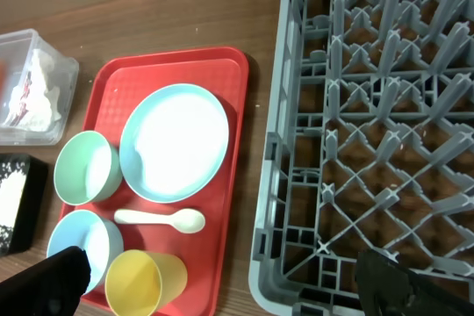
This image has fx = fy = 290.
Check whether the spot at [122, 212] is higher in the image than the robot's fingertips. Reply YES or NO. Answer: YES.
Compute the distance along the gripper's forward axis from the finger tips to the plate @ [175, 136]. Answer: 0.344 m or so.
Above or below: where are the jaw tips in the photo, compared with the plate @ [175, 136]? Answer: In the photo, the jaw tips are below the plate @ [175, 136].
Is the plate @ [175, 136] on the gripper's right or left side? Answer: Left, as far as I can tell.
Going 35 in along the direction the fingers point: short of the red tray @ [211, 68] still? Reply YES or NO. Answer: NO
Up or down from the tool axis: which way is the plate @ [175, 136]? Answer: It's down in the gripper's frame.
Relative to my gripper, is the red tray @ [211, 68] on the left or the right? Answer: Left, as far as I can tell.
